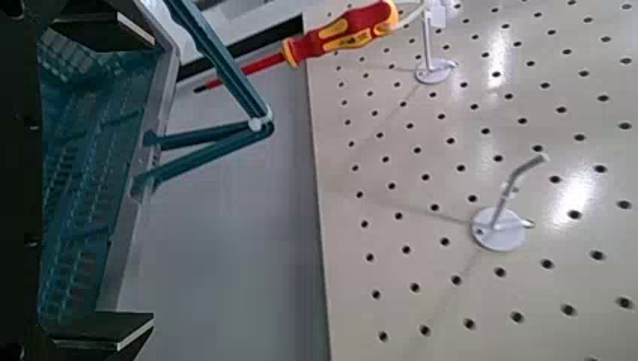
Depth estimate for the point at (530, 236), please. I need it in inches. 8.8 inches, roughly.
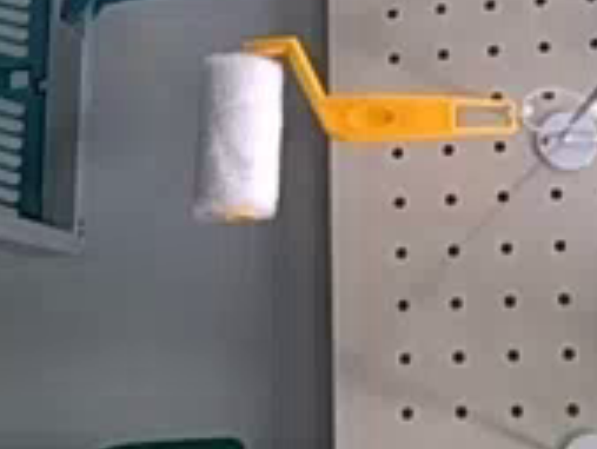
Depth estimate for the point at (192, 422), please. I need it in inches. 18.6 inches, roughly.
